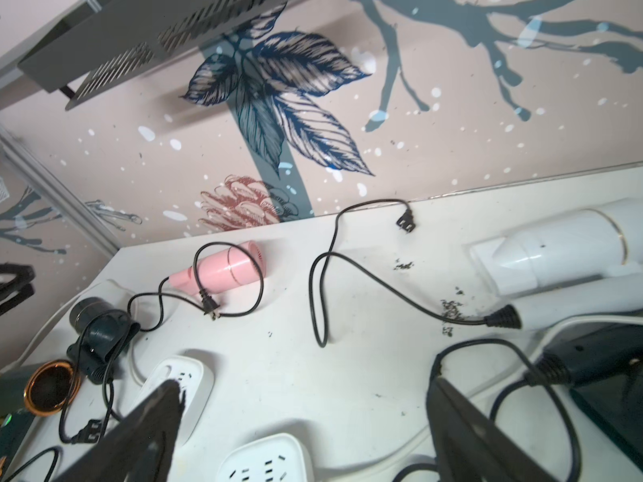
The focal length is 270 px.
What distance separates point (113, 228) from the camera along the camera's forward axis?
0.741m

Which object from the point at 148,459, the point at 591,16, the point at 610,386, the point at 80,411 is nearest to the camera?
the point at 148,459

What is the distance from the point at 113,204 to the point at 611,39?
97.3cm

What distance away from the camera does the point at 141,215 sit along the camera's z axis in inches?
27.28

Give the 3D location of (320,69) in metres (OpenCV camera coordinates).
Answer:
(-0.003, -0.251, 0.422)

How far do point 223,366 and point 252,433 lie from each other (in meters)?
0.104

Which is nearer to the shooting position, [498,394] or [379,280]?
[498,394]

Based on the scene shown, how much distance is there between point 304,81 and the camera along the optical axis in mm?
436

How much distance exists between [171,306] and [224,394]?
0.769ft

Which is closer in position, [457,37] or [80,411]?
[457,37]

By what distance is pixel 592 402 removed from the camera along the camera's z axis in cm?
23.0

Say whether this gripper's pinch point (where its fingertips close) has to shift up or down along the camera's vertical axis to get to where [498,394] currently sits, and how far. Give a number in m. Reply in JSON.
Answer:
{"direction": "down", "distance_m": 0.087}

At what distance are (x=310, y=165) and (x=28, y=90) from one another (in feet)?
1.917

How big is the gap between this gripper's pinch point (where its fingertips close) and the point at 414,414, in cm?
24.6

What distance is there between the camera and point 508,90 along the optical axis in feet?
1.331

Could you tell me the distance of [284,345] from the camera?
0.385m

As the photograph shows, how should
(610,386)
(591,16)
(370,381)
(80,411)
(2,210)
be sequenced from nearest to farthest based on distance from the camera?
(610,386)
(370,381)
(591,16)
(80,411)
(2,210)

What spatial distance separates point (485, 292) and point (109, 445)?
1.270ft

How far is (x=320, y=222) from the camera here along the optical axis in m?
0.549

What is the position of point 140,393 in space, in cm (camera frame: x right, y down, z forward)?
(-25.6, 20.0, 36.7)

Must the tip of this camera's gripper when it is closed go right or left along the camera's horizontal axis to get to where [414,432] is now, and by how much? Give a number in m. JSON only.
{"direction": "right", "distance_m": 0.097}

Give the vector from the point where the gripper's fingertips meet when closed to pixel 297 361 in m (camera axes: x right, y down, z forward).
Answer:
(-0.028, 0.100, 0.267)

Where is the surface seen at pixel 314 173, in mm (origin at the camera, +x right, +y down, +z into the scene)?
(-16, -125, 540)

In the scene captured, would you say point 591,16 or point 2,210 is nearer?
point 591,16

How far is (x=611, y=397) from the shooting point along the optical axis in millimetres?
226

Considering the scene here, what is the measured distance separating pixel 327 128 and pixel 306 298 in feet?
0.913

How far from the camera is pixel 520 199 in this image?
437mm
